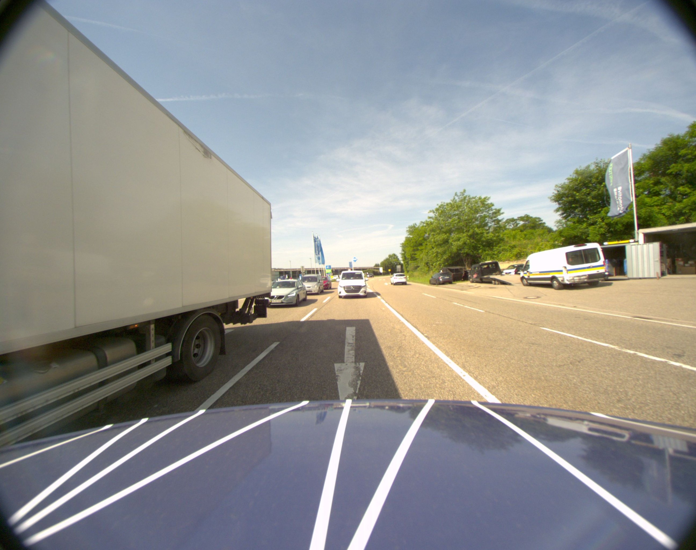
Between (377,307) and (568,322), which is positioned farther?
(377,307)

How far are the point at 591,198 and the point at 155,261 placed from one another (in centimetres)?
3265

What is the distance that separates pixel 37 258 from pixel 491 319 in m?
10.2

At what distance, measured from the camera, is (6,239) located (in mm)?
1597

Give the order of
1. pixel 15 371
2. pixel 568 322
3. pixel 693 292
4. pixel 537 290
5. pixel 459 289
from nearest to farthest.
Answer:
pixel 15 371 → pixel 568 322 → pixel 693 292 → pixel 537 290 → pixel 459 289

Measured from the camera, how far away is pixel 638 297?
1081 centimetres

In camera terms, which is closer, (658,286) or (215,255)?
(215,255)

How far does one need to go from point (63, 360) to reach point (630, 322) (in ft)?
41.3

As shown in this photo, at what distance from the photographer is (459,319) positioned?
885 centimetres

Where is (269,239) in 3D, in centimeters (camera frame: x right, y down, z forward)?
(-221, -106, 672)

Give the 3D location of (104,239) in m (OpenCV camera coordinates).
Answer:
(-2.25, -0.35, 2.24)

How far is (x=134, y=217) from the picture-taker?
101 inches

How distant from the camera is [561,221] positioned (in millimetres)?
24005

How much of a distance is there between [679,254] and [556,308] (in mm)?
12958

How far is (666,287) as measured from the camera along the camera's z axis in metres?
11.7

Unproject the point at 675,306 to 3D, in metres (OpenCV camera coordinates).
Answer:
(11.79, 1.03, 8.84)

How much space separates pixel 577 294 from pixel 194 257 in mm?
17606

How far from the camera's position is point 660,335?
20.5ft

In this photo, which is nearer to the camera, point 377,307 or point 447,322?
point 447,322

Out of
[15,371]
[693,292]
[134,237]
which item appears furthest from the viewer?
[693,292]

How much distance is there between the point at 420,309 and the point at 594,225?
2371 cm

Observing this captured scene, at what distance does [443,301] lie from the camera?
14108 millimetres

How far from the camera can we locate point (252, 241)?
18.5 feet
